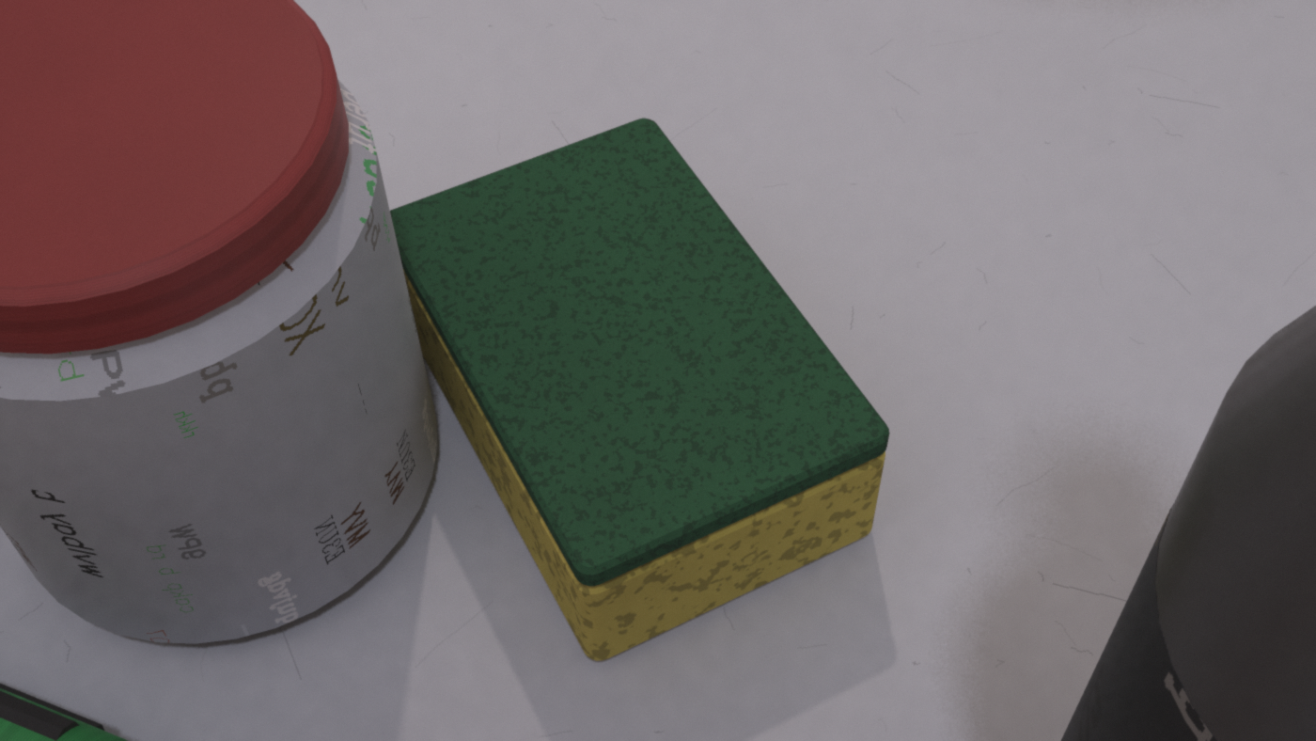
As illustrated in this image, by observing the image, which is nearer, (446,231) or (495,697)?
(495,697)

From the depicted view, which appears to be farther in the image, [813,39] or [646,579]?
[813,39]

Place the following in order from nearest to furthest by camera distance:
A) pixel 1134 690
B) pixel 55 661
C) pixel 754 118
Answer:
pixel 1134 690
pixel 55 661
pixel 754 118

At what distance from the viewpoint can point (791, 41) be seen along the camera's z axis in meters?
0.405

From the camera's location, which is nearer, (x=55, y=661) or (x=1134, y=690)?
(x=1134, y=690)

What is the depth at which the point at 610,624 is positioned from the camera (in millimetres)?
280

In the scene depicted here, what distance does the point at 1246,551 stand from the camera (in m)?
0.144

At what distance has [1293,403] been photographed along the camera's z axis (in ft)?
0.466

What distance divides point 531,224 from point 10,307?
0.400ft

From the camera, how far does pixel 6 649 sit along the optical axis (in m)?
0.296

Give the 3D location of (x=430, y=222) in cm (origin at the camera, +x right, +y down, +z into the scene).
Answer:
(-4.8, -3.1, 31.6)

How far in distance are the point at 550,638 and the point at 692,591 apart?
31mm

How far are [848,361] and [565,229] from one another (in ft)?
0.236

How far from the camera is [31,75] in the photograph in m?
0.243

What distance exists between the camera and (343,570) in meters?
0.290

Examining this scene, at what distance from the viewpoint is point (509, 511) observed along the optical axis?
309mm

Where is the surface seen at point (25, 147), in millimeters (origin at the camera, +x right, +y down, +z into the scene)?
(-99, -35, 232)

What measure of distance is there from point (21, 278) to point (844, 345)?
18.3 cm

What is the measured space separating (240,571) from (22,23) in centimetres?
10.2

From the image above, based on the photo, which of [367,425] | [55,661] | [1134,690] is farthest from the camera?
[55,661]

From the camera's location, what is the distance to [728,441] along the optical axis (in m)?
0.280

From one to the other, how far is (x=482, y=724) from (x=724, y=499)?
0.211 feet

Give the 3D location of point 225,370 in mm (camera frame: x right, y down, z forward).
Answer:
(-68, 0, 233)
